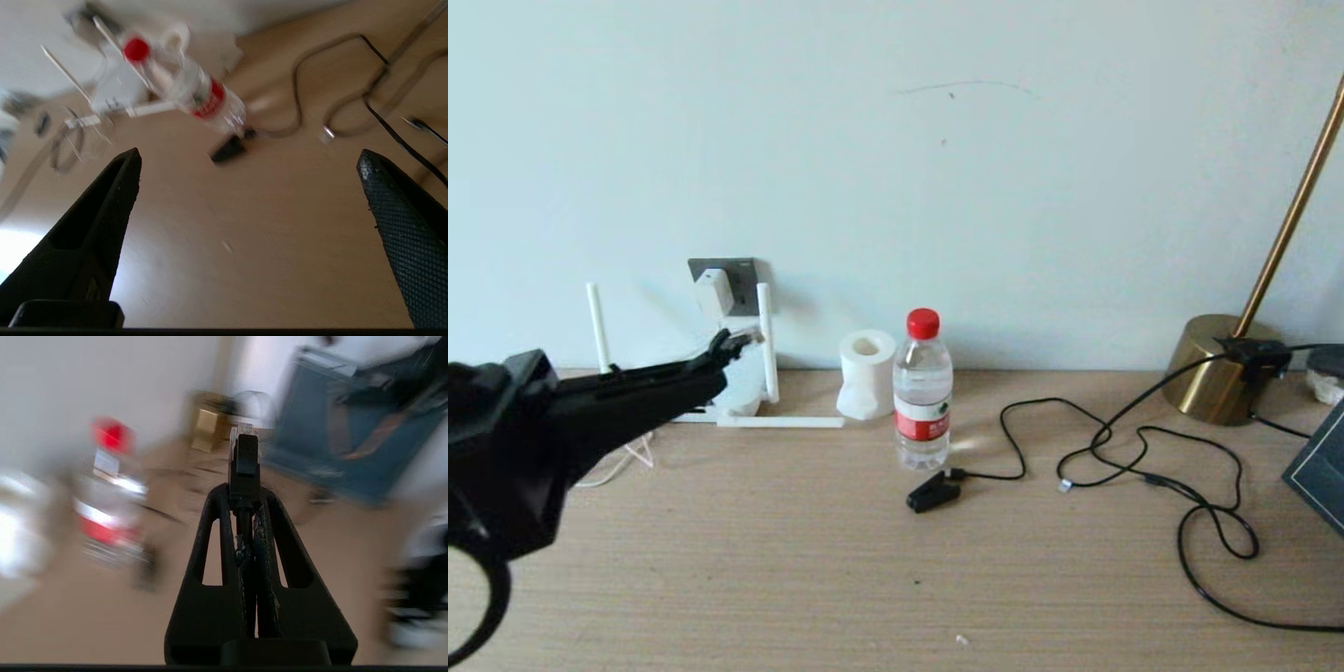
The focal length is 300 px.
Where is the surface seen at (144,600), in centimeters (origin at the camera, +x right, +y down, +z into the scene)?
(-11.2, 13.6, 42.0)

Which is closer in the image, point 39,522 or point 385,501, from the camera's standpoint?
point 39,522

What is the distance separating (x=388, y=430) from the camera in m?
0.644

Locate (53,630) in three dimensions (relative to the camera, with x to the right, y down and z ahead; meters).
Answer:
(-0.208, 0.155, 0.361)

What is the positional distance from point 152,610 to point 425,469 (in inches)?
30.66

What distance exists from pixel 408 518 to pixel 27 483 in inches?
30.73

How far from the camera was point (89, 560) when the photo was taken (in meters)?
0.445

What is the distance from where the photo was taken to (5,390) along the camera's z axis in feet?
1.267

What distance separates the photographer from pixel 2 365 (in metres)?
0.370

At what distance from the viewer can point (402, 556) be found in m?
0.619

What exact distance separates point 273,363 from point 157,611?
77.0cm

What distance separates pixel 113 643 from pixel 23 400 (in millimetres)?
349

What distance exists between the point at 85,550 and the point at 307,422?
1.723 feet

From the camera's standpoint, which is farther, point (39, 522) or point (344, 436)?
point (344, 436)

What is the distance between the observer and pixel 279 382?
908mm

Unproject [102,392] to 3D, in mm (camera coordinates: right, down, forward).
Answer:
(-211, -194, 522)

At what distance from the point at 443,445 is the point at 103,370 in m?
0.819

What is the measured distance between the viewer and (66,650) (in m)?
0.349

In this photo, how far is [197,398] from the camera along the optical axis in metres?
0.719

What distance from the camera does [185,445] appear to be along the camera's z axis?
759 millimetres

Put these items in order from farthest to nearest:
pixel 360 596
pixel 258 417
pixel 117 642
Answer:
1. pixel 258 417
2. pixel 360 596
3. pixel 117 642

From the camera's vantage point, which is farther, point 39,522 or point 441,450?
point 441,450

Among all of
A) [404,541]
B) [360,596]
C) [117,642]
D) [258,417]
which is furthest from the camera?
[258,417]
